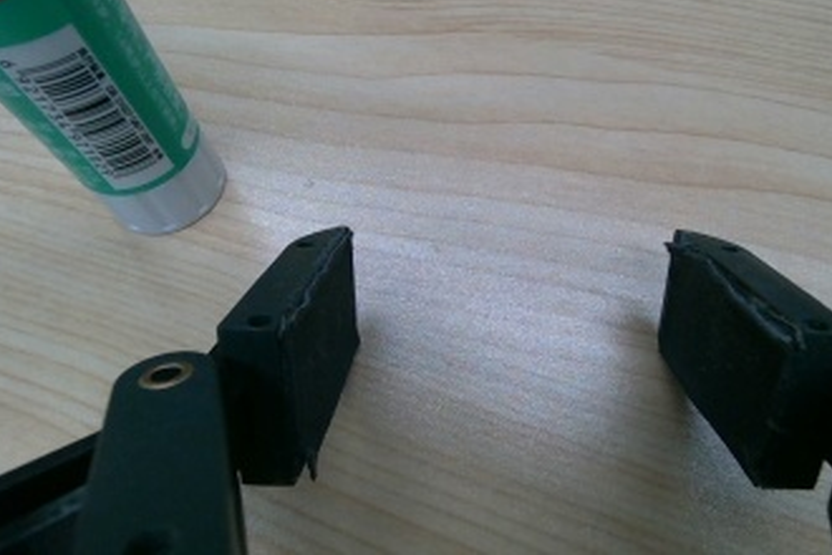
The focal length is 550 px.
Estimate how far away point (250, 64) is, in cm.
14.3
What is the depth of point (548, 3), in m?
0.156
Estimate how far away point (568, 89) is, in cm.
14.0
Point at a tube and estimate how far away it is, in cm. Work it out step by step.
Location: (71, 89)
Edge pixels: (25, 127), (135, 16)
Span in pixels = sqrt((135 - 25)**2 + (127 - 16)**2) = 156 px
Physical span ~ 2.6 cm
Depth = focal length * physical span / span in pixels = 550 * 2.6 / 156 = 9.2 cm
